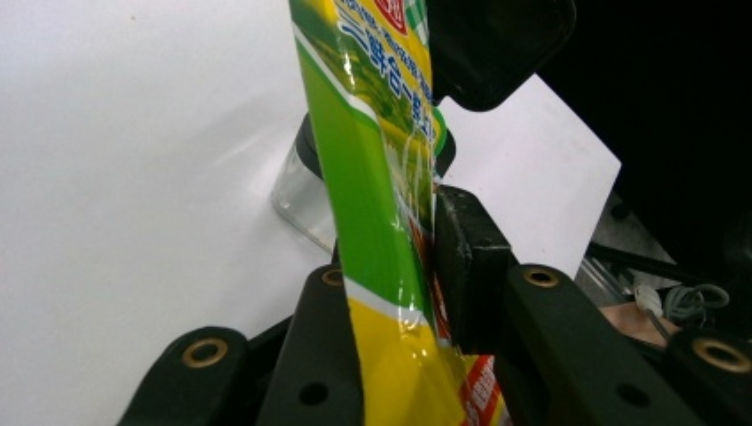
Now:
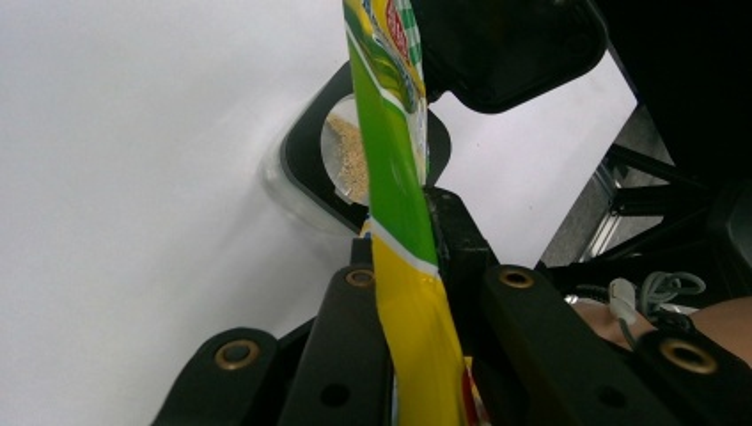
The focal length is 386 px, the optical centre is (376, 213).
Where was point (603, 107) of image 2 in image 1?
[591, 165]
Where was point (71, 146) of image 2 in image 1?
[97, 161]
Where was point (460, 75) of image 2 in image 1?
[457, 78]
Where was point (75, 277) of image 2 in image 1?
[73, 285]
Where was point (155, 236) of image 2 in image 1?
[163, 249]
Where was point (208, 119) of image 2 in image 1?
[227, 148]
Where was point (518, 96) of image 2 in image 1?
[510, 85]
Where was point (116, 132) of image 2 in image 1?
[141, 152]
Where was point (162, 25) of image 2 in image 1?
[194, 75]
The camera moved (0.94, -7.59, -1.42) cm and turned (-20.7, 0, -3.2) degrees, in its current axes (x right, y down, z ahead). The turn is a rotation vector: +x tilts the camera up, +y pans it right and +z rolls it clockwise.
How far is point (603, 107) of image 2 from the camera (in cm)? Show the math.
Same point in image 1: (591, 165)
Lens distortion: small
Without the rotation = (591, 165) rotated by (20.7, 0, 3.2) degrees = (623, 24)
Disparity in y = 24 - 107 = -83 px
Pixels from centre = 24 - 213 = -189 px
Depth = (focal length * move down - pixels from centre * move ahead) / disparity = (386 * (-7.59) - (-189) * (-1.42)) / (-83) = (-2929.74 - 268.38) / (-83) = -3198.12 / (-83) = 38.5 cm
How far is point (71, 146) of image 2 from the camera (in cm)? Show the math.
Same point in image 1: (97, 161)
Lens distortion: small
Without the rotation = (97, 161) rotated by (20.7, 0, 3.2) degrees = (67, -14)
Disparity in y = -14 - 146 = -160 px
Pixels from centre = -14 - 213 = -227 px
Depth = (focal length * move down - pixels from centre * move ahead) / disparity = (386 * (-7.59) - (-227) * (-1.42)) / (-160) = (-2929.74 - 322.34) / (-160) = -3252.08 / (-160) = 20.3 cm
